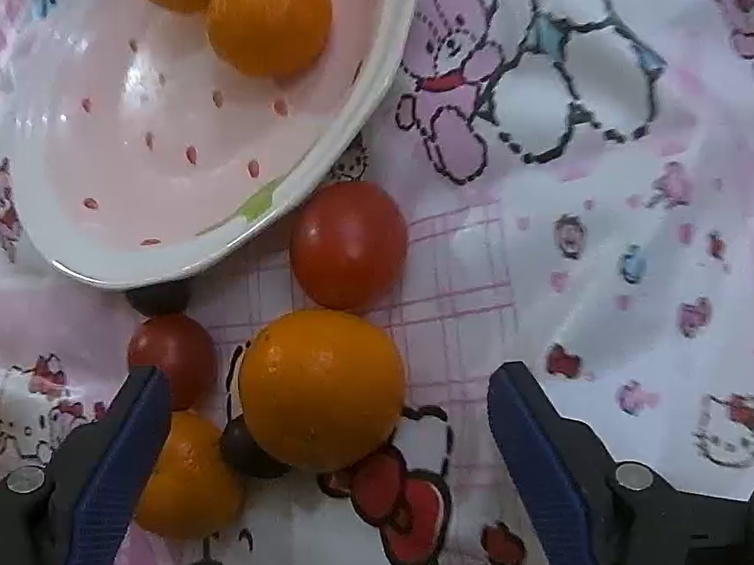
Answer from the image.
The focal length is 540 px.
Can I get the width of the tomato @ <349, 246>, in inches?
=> 1.2 in wide.
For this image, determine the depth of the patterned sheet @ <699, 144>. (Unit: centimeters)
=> Roughly 11.0 cm.
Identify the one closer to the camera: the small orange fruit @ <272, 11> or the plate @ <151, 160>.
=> Going with the small orange fruit.
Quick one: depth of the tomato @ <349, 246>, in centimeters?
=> Maybe 13.5 cm.
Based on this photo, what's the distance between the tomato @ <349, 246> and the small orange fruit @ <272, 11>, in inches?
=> ~3.4 in
